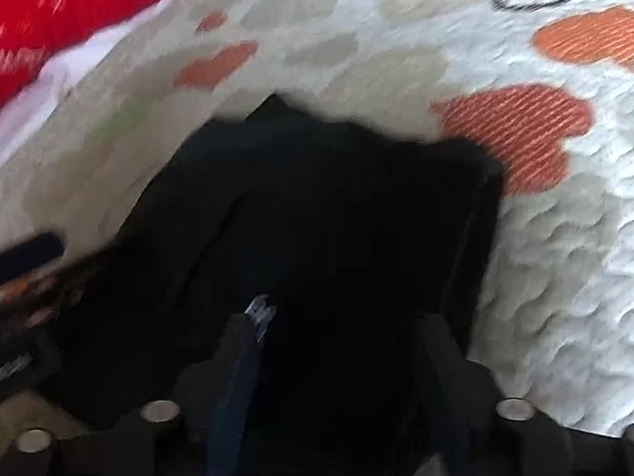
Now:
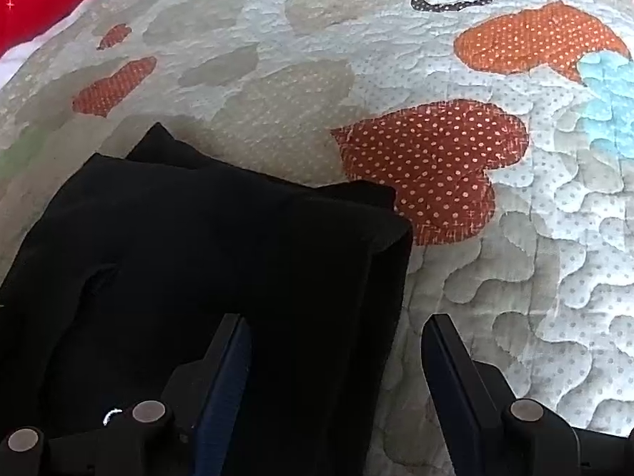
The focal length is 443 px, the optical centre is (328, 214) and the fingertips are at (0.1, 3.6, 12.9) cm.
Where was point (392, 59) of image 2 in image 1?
[480, 48]
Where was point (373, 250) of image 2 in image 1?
[479, 185]
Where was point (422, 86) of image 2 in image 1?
[506, 71]
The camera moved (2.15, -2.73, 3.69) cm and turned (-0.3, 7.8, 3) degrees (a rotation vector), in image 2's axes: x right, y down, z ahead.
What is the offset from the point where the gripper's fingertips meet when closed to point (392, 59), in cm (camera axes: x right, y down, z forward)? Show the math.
Same point in image 1: (480, 48)
Lens distortion: too large to triangulate
Depth by eye ≈ 25.5 cm
Right of the camera ≈ 3.9 cm
Down from the camera ≈ -9.4 cm
From the fingertips = (right, down, depth) − fingertips = (3.9, -9.4, 25.5) − (0.1, 3.6, 12.9) = (3.8, -13.0, 12.6) cm
Between the fingers? no
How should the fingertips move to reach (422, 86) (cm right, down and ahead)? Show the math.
Same point in image 1: (506, 71)
Lens distortion: too large to triangulate
Depth by eye ≈ 23.4 cm
Right of the camera ≈ 5.2 cm
Down from the camera ≈ -7.1 cm
From the fingertips = (right, down, depth) − fingertips = (5.2, -7.1, 23.4) − (0.1, 3.6, 12.9) = (5.1, -10.7, 10.5) cm
Between the fingers? no
